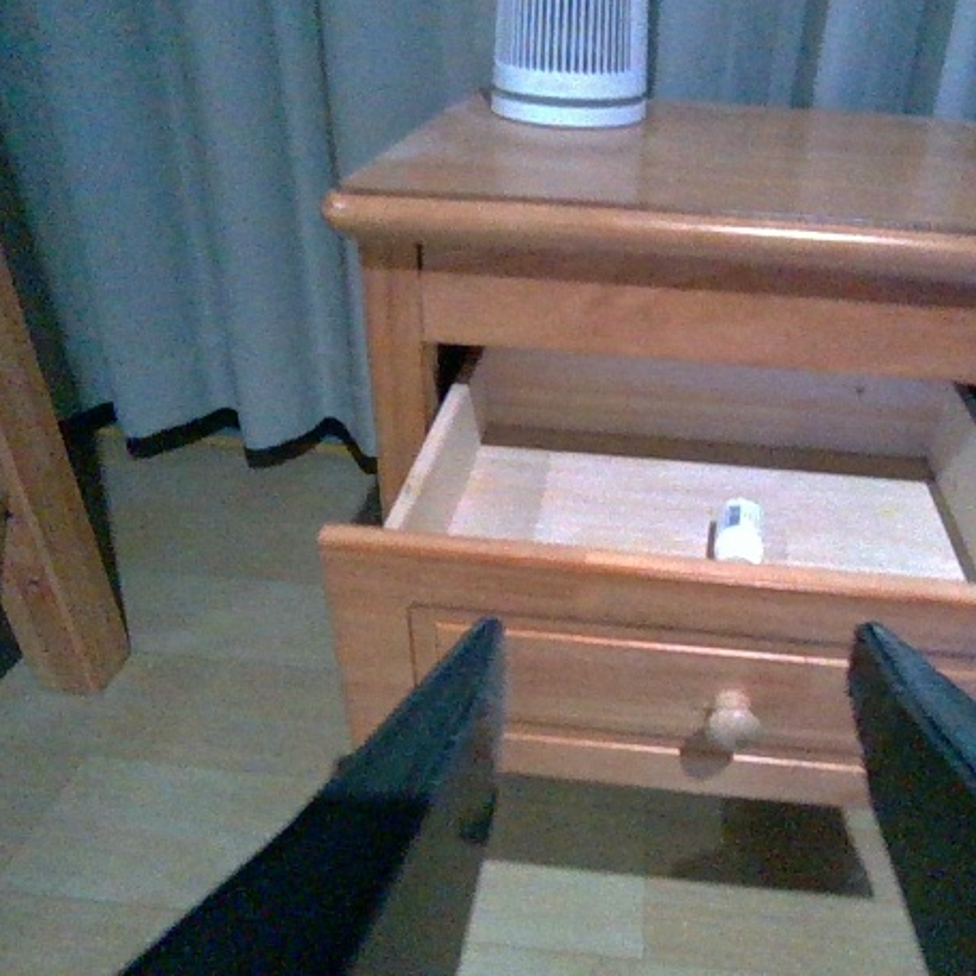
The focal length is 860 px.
What's the left-right separation from the fingertips to the knob at x=734, y=723? Roughly is fine. Write numbers in words. right by five centimetres
